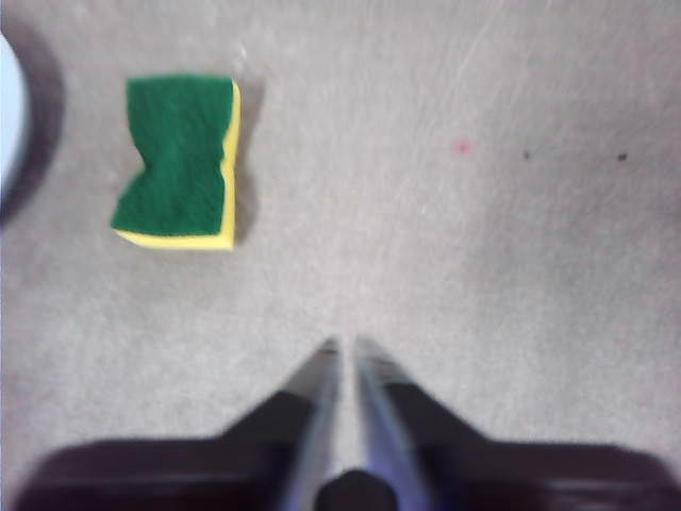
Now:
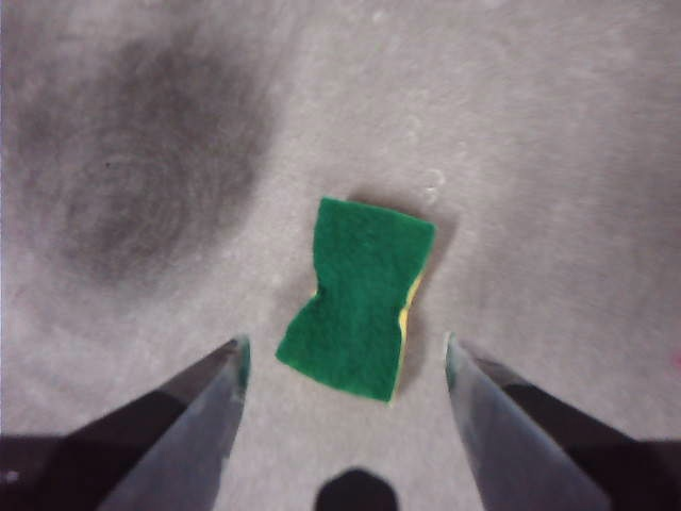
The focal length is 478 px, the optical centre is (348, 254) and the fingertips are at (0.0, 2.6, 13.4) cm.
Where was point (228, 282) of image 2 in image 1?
[66, 190]
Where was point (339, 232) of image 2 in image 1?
[146, 103]
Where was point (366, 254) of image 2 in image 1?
[175, 117]
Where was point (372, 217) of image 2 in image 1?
[173, 82]
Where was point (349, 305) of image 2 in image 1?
[170, 164]
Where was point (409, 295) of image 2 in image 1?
[225, 146]
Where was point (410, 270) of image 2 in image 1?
[219, 122]
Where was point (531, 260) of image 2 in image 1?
[331, 102]
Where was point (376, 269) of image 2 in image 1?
[187, 128]
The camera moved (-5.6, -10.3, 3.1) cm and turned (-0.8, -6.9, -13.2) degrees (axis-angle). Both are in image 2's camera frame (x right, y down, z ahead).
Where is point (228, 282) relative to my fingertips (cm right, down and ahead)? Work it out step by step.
Match in image 1: (66, 190)
Lens distortion: small
Without the rotation = (66, 190) rotated by (0.8, 6.9, 13.2) degrees = (159, 134)
Parallax in y = 134 - 282 = -148 px
Pixels from centre = 134 - 254 = -120 px
Depth = (focal length × move down - pixels from centre × move ahead) / parallax = (478 × (-10.3) - (-120) × 3.1) / (-148) = (-4923.4 - (-372)) / (-148) = -4551.4 / (-148) = 30.8 cm
Right of the camera = (x - centre x) × depth / focal length = (228 - 348) × 30.8 / 478 = -7.7 cm
Down from the camera = (y - centre y) × depth / focal length = (282 - 254) × 30.8 / 478 = 1.8 cm
Offset = (right, down, depth) - fingertips = (-7.7, 1.8, 30.8) - (0.0, 2.6, 13.4) = (-7.7, -0.8, 17.4) cm
Between the fingers? no
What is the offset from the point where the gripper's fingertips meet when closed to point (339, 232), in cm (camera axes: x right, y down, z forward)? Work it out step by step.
Match in image 1: (146, 103)
Lens distortion: small
Without the rotation = (146, 103) rotated by (0.8, 6.9, 13.2) degrees = (248, 67)
Parallax in y = 67 - 232 = -165 px
Pixels from centre = 67 - 254 = -187 px
Depth = (focal length × move down - pixels from centre × move ahead) / parallax = (478 × (-10.3) - (-187) × 3.1) / (-165) = (-4923.4 - (-579.7)) / (-165) = -4343.7 / (-165) = 26.3 cm
Right of the camera = (x - centre x) × depth / focal length = (339 - 348) × 26.3 / 478 = -0.5 cm
Down from the camera = (y - centre y) × depth / focal length = (232 - 254) × 26.3 / 478 = -1.2 cm
Offset = (right, down, depth) - fingertips = (-0.5, -1.2, 26.3) - (0.0, 2.6, 13.4) = (-0.5, -3.8, 12.9) cm
Between the fingers? no
